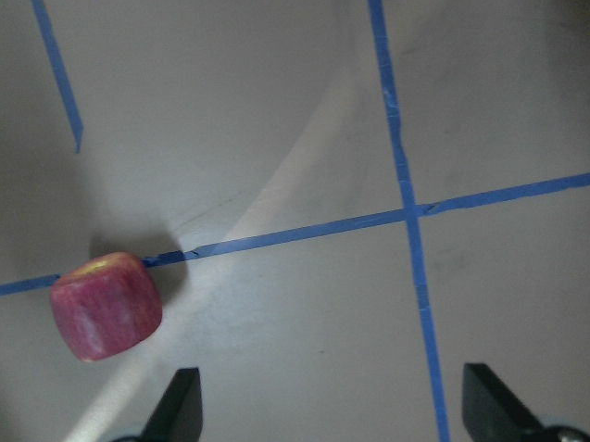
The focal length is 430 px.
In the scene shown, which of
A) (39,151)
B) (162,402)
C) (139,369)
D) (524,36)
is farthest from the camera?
(139,369)

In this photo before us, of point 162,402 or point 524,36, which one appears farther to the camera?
point 524,36

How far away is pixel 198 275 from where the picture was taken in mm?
365

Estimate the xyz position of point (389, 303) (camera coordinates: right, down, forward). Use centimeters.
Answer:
(7.9, 6.9, 36.1)

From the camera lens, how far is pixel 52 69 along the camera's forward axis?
1.077ft

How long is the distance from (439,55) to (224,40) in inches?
6.17

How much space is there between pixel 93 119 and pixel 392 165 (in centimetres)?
23.5

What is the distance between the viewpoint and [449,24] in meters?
0.305

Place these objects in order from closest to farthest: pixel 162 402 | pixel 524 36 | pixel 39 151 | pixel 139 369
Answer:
pixel 162 402
pixel 524 36
pixel 39 151
pixel 139 369

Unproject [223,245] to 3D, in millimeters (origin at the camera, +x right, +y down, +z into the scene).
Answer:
(-59, 20, 356)

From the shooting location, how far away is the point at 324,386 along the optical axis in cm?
38.5

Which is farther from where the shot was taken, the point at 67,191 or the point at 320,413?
the point at 320,413

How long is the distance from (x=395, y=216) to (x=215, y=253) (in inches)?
5.93

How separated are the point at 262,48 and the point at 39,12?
0.551ft

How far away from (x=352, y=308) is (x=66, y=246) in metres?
0.248

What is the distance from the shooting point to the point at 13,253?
1.211 ft

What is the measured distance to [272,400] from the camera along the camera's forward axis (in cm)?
39.2

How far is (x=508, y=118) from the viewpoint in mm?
319

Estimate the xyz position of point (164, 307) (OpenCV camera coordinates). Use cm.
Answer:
(-11.3, 7.5, 37.4)

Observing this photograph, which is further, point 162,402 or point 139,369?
point 139,369

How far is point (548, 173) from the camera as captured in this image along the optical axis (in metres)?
0.328

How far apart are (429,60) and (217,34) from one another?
156mm

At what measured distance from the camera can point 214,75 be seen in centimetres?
32.3
